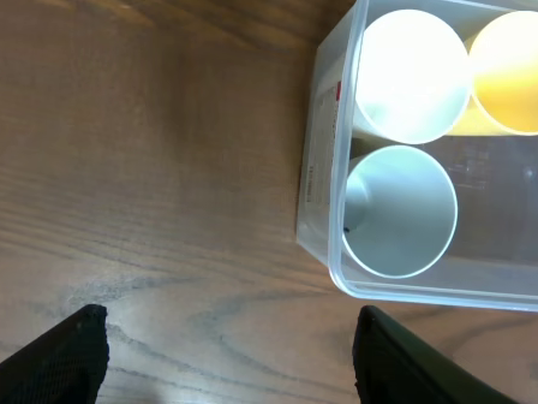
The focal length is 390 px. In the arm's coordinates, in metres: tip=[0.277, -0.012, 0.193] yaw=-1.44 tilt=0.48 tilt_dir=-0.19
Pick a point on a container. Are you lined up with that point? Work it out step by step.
Container: pixel (522, 263)
Where the gripper would land: (180, 231)
Offset right in the image ≈ 0.298 m
Offset up in the image ≈ -0.031 m
Image right, in the arm's axes = (cos(yaw), sin(yaw)) = (cos(-1.44), sin(-1.44)) = (0.130, -0.991)
Image up, in the arm's axes = (-sin(yaw), cos(yaw)) = (0.991, 0.130)
Move = offset right · image right + offset up · image up = 0.298 · (0.130, -0.991) + (-0.031) · (0.991, 0.130) = (0.008, -0.299) m
New position = tip + move = (0.277, -0.012) + (0.008, -0.299) = (0.285, -0.311) m
Distance to move = √(0.008² + (-0.299)²) = 0.299 m
Lined up (within 0.02 m)? 0.299 ≥ 0.02, so no
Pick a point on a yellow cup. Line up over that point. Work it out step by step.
Yellow cup: pixel (527, 59)
Where the gripper would land: (180, 231)
Offset right in the image ≈ 0.219 m
Offset up in the image ≈ 0.118 m
Image right, in the arm's axes = (cos(yaw), sin(yaw)) = (cos(-1.44), sin(-1.44)) = (0.130, -0.991)
Image up, in the arm's axes = (-sin(yaw), cos(yaw)) = (0.991, 0.130)
Move = offset right · image right + offset up · image up = 0.219 · (0.130, -0.991) + 0.118 · (0.991, 0.130) = (0.145, -0.202) m
New position = tip + move = (0.277, -0.012) + (0.145, -0.202) = (0.422, -0.214) m
Distance to move = √(0.145² + (-0.202)²) = 0.249 m
Already lined up (within 0.02 m)? 0.249 ≥ 0.02, so no
